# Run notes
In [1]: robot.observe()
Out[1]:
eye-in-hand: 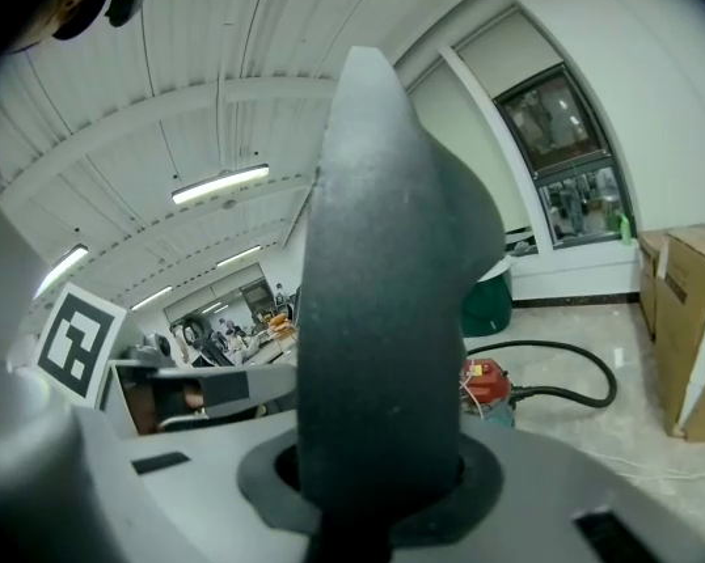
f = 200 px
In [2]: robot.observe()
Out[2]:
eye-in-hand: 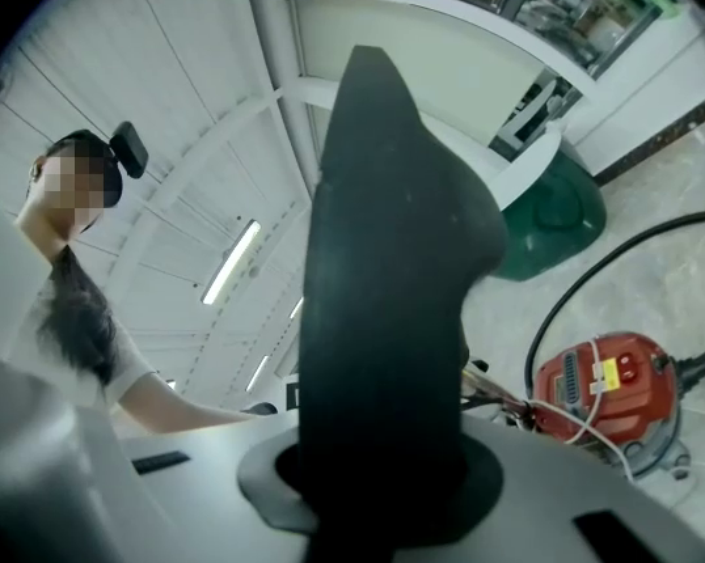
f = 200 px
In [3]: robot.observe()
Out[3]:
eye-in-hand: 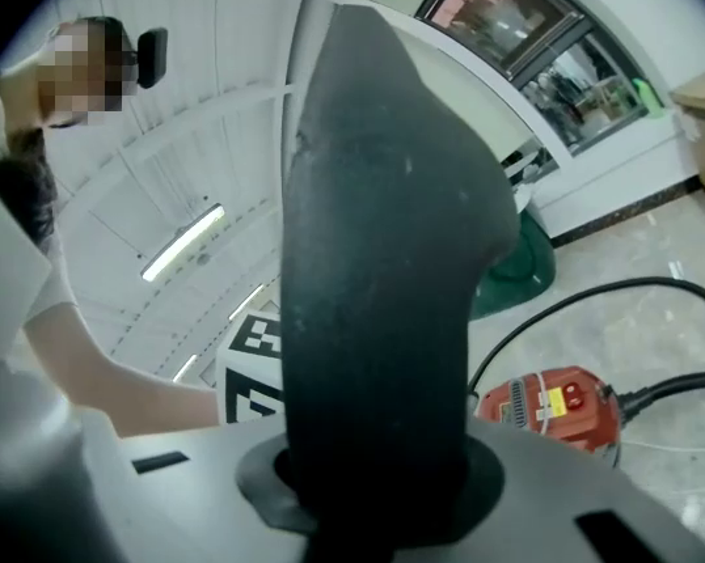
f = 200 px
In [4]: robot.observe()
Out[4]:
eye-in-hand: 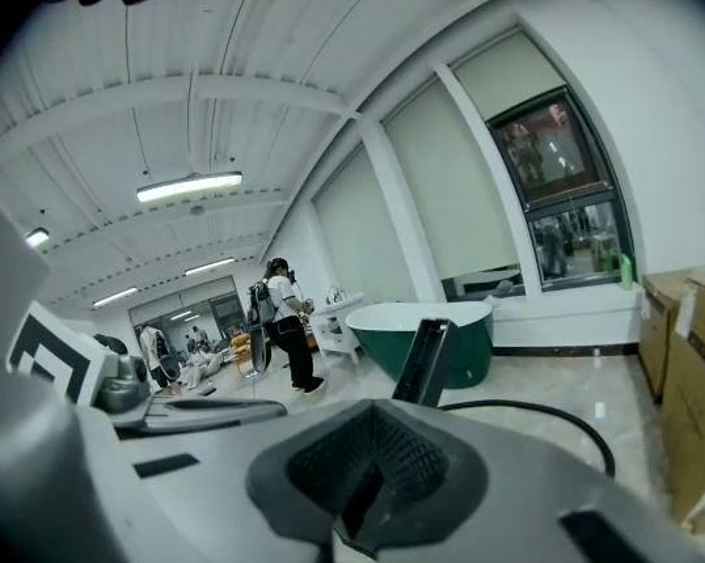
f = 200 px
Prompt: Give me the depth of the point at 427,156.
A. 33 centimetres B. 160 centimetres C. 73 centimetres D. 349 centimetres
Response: B

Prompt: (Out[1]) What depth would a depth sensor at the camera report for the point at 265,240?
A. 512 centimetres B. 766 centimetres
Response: A

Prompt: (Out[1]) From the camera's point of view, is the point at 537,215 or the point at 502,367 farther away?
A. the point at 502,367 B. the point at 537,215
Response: B

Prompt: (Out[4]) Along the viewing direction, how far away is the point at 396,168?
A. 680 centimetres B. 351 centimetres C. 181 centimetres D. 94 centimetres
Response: C

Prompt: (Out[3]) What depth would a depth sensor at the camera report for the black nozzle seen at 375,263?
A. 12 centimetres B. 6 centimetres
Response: B

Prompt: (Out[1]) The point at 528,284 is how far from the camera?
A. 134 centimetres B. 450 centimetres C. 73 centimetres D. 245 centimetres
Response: A

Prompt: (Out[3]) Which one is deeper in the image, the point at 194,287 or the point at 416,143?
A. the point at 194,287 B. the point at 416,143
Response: A

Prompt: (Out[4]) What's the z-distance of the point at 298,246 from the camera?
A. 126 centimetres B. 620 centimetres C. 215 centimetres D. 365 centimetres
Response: D

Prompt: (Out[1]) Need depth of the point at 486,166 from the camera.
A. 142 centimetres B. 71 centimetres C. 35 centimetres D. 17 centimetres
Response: A

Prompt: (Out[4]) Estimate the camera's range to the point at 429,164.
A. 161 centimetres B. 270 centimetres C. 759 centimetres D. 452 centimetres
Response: A

